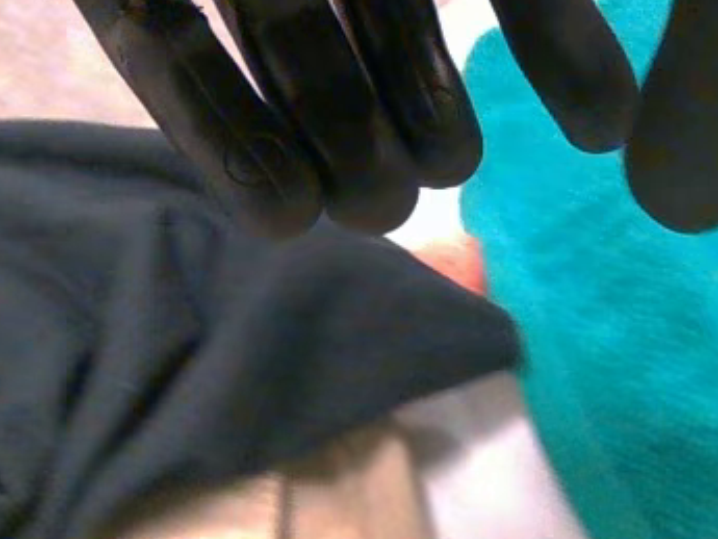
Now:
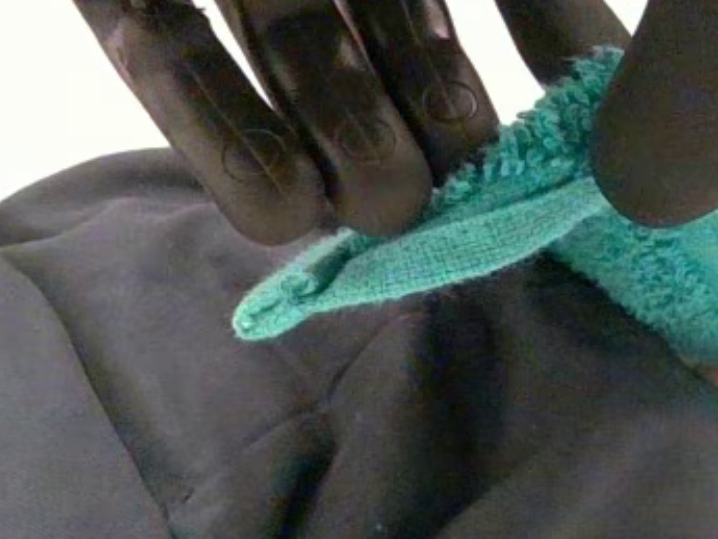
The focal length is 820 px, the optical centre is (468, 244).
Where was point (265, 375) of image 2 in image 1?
[35, 296]
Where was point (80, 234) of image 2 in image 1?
out of view
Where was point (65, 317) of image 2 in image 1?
out of view
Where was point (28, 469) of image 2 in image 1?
out of view
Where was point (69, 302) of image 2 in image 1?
out of view
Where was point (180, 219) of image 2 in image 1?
out of view
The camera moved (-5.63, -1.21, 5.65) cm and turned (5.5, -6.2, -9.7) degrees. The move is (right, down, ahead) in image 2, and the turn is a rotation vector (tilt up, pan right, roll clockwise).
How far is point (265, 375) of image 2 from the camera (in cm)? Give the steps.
In image 1: (35, 296)
Lens distortion: small
Without the rotation = (35, 296) rotated by (-5.5, 6.2, 9.7) degrees = (131, 307)
Disparity in x = 131 - 265 = -134 px
Pixels from centre = 131 - 468 = -337 px
Depth = (focal length × move right - pixels from centre × move ahead) / disparity = (820 × (-5.63) - (-337) × 5.65) / (-134) = (-4616.6 - (-1904.05)) / (-134) = -2712.55 / (-134) = 20.2 cm
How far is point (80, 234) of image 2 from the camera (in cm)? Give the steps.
In image 1: out of view, so can't triangulate
Depth by eye ≈ 22.4 cm
